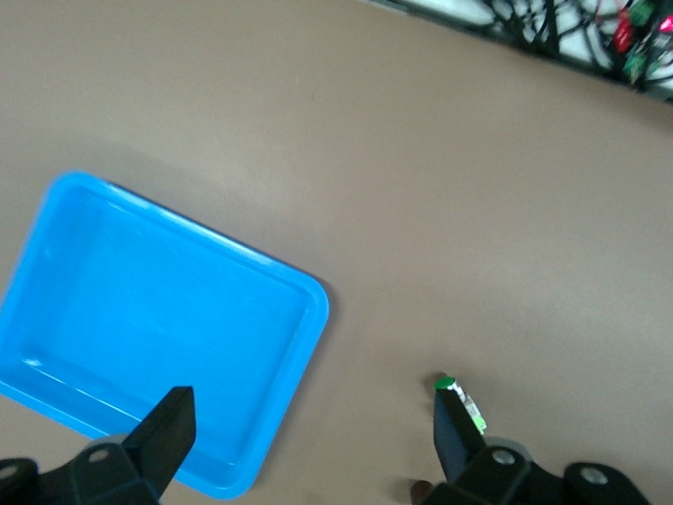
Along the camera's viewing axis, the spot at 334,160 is 449 mm out.
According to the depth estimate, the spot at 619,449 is 443 mm from the camera.
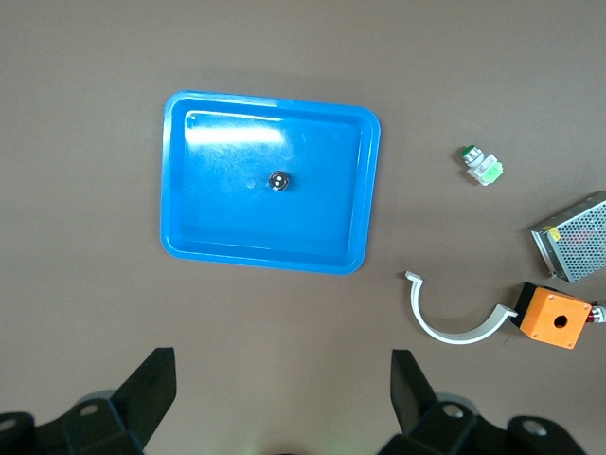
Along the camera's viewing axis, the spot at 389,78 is 571 mm out.
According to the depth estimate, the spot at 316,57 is 567 mm from the camera.
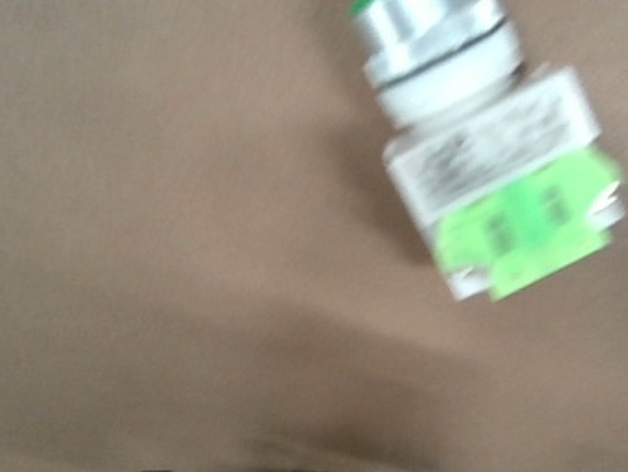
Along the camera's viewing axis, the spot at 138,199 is 163 mm out.
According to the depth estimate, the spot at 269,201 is 161 mm from the camera.
